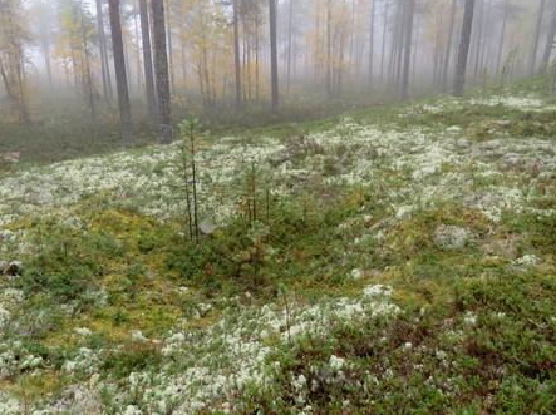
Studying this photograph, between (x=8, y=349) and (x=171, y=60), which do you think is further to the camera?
(x=171, y=60)

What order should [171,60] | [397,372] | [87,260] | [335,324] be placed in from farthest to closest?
[171,60] > [87,260] > [335,324] > [397,372]

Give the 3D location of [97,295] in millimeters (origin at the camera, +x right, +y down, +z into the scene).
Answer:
(-3375, 1631, 6806)

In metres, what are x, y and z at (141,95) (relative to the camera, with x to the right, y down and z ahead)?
(-13.46, -11.02, 35.16)

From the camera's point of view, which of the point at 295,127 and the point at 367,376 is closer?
the point at 367,376

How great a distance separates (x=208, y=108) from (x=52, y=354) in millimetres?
23654

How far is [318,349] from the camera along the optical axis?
5.07 meters

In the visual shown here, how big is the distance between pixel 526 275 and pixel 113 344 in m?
6.50

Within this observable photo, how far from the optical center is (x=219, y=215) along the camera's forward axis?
979cm

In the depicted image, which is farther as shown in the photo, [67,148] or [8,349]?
[67,148]

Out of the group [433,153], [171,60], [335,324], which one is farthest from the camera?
[171,60]

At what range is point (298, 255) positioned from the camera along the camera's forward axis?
8.35 meters

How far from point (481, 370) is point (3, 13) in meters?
31.5

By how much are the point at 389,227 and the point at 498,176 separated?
3.65 meters

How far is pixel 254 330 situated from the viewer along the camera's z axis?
5.83 metres

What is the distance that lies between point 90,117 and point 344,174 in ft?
72.7

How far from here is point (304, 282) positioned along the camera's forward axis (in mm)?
7310

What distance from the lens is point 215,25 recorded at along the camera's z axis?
26.7m

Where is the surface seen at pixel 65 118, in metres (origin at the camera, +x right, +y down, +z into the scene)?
(-15.64, -6.59, 26.41)

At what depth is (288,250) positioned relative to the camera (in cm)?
854

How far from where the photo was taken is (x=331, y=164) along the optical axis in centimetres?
1233

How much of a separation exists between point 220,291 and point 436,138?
1014 cm

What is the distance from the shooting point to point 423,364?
4584 millimetres
